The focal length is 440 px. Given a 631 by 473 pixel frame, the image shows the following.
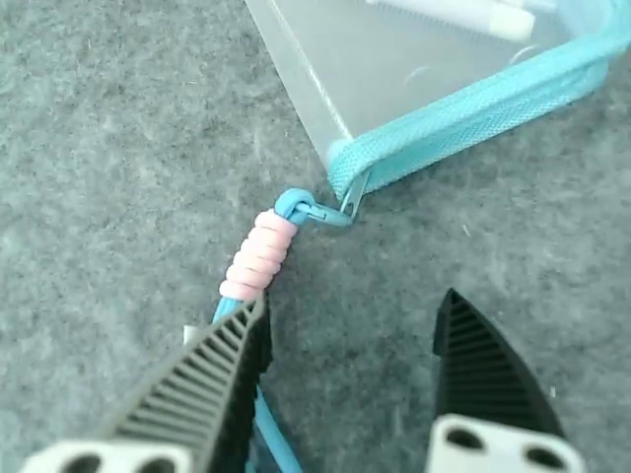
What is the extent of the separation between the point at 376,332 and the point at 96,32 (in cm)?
16.7

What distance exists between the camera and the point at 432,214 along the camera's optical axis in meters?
0.152

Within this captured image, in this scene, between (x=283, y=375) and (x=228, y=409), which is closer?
(x=228, y=409)

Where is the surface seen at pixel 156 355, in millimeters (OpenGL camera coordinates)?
(-54, -39, -152)

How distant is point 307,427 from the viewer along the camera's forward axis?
0.141 metres

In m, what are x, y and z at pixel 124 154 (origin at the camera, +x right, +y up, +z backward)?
(-0.073, 0.033, -0.171)

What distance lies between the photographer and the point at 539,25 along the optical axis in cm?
16.2

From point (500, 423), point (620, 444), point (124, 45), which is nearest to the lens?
point (500, 423)

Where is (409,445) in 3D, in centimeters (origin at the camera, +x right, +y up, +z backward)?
(2.9, -6.3, -13.6)

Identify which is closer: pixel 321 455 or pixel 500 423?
pixel 500 423

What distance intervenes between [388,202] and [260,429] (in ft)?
0.279

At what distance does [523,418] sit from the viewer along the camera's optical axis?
3.26 inches

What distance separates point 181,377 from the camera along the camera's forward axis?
3.67 inches

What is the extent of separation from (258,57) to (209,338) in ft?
0.381

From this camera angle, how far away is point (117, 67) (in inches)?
7.12

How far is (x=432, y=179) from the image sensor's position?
0.506ft

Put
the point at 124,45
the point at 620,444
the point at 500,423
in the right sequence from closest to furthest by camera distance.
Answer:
1. the point at 500,423
2. the point at 620,444
3. the point at 124,45

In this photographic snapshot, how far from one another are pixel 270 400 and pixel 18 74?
16.9 centimetres

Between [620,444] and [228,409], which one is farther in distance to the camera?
[620,444]

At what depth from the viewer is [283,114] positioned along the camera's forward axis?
16.7cm

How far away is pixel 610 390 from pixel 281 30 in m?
0.168

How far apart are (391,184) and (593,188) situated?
0.065 m

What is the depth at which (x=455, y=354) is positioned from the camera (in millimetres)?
104
